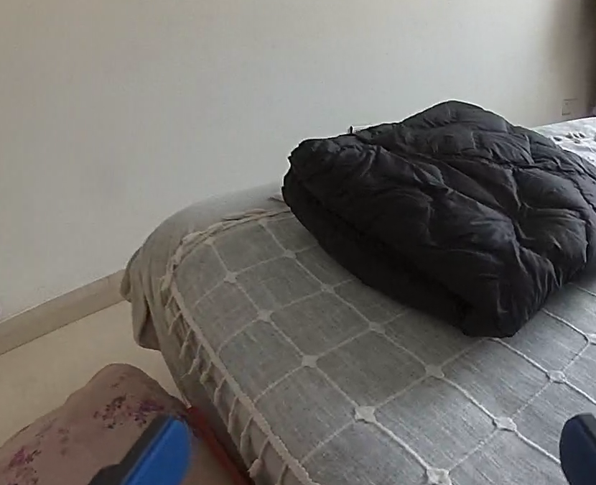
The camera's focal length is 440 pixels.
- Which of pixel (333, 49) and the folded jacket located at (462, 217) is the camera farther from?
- From the camera's viewpoint, the farther of pixel (333, 49) and the folded jacket located at (462, 217) is pixel (333, 49).
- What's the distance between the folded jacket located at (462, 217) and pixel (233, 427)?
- The real-world distance between the folded jacket located at (462, 217) and pixel (233, 427) is approximately 0.245 m.
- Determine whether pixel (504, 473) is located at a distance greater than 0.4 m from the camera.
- no
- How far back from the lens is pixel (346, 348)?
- The distance between the camera and pixel (346, 348) comes out to 0.328 m.
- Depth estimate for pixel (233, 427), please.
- The z-distance from the camera to pixel (233, 427) is 0.307 m.
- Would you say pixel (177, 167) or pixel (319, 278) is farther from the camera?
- Out of pixel (177, 167) and pixel (319, 278), the one further from the camera is pixel (177, 167).
